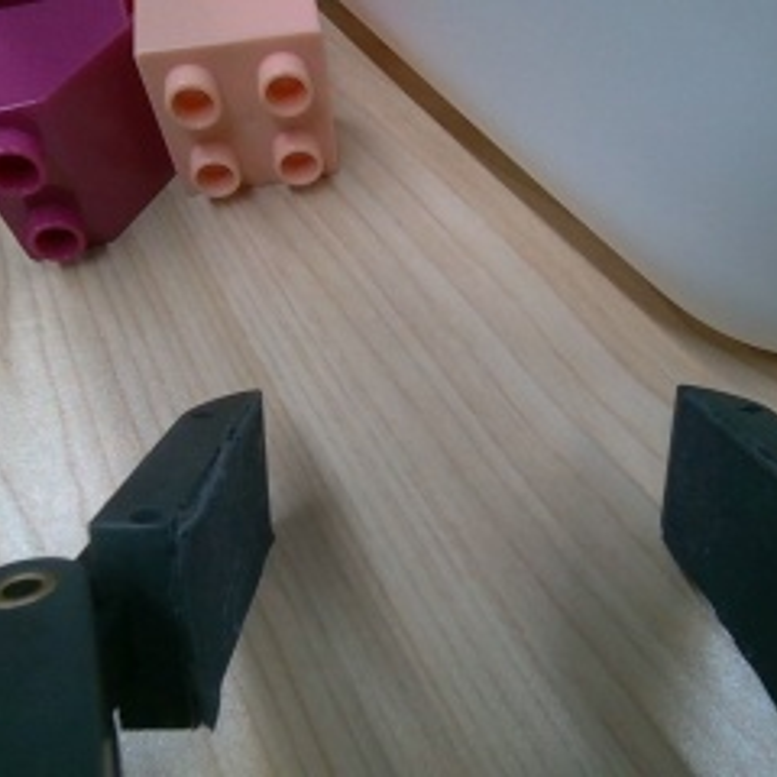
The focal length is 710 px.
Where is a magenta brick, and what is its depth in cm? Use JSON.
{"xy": [40, 137], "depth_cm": 11.4}
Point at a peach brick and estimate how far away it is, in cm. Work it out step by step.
Position in the image: (234, 89)
Endpoints: (150, 103), (327, 80)
Size in pixels = sqrt((327 - 150)**2 + (103 - 80)**2) = 178 px
Real size ~ 3.1 cm
Depth = focal length * real size / size in pixels = 710 * 3.1 / 178 = 12.4 cm
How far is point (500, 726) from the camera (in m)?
0.093
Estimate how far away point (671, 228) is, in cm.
10.7
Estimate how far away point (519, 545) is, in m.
0.106
